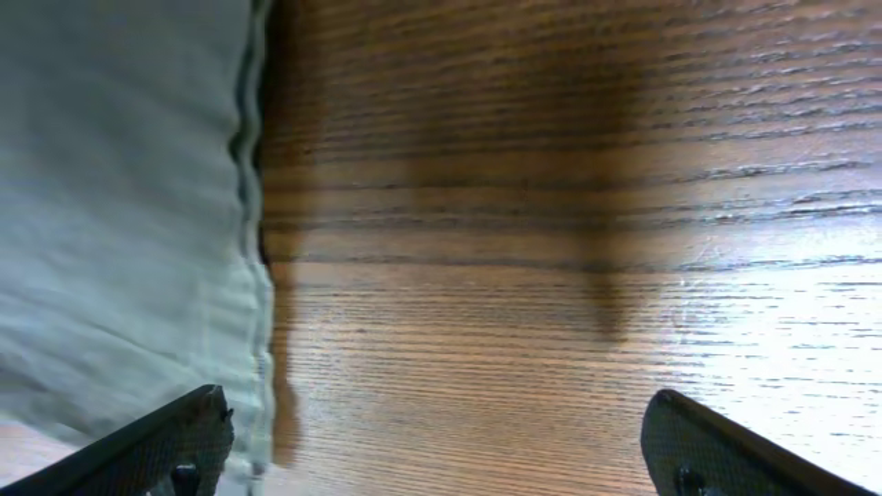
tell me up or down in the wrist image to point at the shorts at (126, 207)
up

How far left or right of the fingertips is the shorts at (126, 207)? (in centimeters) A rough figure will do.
10 centimetres to the left

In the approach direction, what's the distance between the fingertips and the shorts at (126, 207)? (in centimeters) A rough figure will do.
about 6 centimetres

